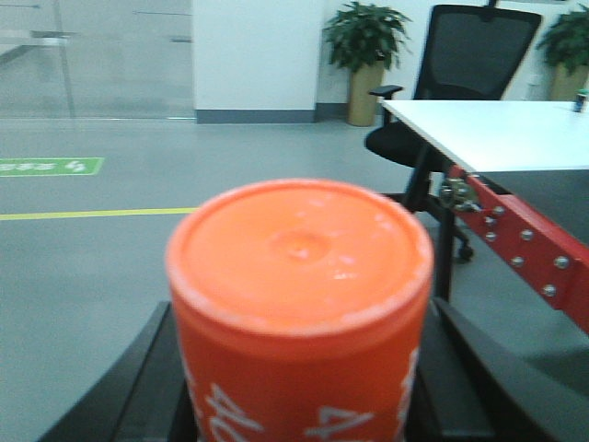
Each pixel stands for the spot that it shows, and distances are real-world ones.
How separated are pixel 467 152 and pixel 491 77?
1.237 meters

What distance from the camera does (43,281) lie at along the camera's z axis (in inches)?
72.35

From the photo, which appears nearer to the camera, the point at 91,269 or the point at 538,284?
the point at 538,284

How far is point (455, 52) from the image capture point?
7.270 ft

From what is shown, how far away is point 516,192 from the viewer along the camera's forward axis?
0.889 metres

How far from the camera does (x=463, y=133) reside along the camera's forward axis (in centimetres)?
129.1

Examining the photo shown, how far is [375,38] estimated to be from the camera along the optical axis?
11.872 ft

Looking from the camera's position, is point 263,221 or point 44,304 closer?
point 263,221

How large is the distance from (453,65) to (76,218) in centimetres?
200.4

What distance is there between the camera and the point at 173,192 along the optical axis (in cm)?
261.2

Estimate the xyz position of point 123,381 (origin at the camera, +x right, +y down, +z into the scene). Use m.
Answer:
(-0.032, 0.034, 0.087)

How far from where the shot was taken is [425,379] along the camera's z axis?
0.326ft

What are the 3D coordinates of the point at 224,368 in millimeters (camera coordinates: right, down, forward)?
(-11, 27, 74)

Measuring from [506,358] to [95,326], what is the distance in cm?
175.2

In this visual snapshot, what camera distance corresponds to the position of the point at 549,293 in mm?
743

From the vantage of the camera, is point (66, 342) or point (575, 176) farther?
point (66, 342)

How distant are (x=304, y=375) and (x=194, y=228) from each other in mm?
34
